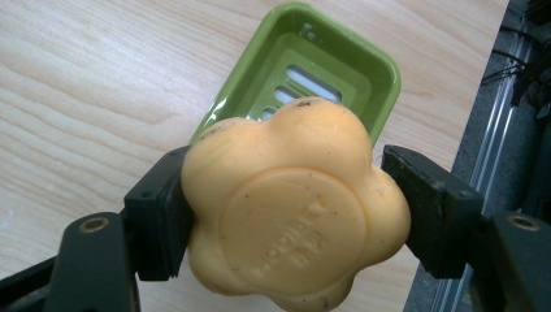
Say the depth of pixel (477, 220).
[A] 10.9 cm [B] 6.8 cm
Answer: B
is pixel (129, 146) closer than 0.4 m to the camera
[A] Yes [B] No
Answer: A
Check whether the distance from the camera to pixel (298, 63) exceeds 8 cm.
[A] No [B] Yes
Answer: B
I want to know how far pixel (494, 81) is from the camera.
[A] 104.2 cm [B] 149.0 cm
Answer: A
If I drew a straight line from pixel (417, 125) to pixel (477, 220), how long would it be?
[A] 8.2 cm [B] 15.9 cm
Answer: B
